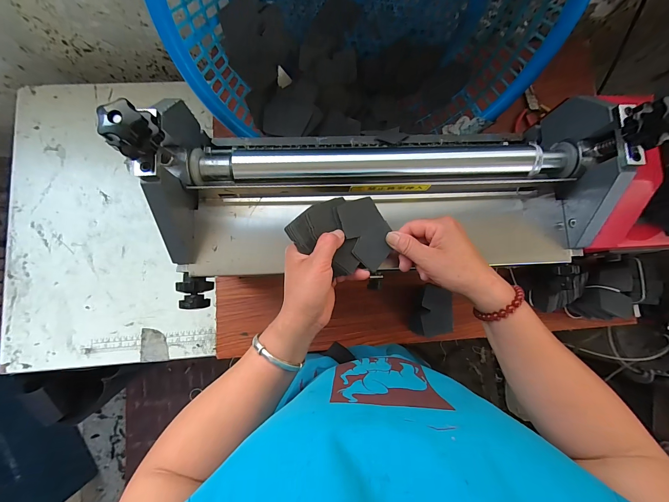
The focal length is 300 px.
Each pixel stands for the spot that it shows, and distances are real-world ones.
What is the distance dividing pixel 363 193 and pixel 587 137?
28.9 cm

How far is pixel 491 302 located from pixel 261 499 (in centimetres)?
25.4

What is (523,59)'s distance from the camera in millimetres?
460

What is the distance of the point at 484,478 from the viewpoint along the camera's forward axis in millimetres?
173

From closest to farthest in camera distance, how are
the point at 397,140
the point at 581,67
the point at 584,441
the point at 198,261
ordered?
the point at 584,441 → the point at 198,261 → the point at 397,140 → the point at 581,67

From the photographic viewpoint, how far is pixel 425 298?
0.517m

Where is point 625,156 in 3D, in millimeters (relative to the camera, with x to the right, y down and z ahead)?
(322, -104, 334)

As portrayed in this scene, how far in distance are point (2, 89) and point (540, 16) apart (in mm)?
1083

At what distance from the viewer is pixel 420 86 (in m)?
0.576

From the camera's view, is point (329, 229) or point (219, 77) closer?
point (329, 229)

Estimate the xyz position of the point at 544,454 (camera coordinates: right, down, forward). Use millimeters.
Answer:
(145, 140, 208)

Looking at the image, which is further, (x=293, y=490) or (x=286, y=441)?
(x=286, y=441)

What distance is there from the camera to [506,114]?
2.161 feet

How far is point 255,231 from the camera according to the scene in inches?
15.45

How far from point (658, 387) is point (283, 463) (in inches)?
59.77

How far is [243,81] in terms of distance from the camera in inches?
19.74

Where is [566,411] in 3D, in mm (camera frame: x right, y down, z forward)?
(222, 154, 289)

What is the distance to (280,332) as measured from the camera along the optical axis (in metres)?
0.305

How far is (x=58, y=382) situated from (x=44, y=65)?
25.51 inches

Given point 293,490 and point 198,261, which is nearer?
point 293,490

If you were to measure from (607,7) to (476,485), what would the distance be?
930mm

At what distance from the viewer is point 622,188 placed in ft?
1.145

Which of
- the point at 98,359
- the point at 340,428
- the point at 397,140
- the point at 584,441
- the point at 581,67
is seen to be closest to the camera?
the point at 340,428
